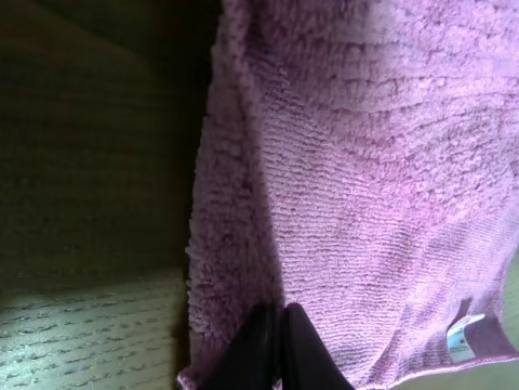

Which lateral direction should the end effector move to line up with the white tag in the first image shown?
right
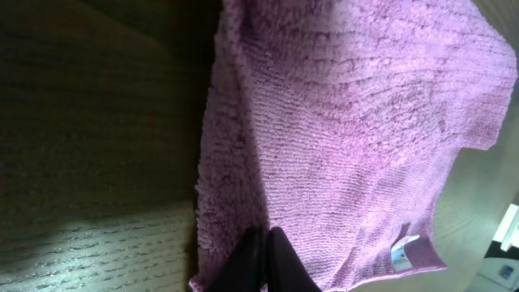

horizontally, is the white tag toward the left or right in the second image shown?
right
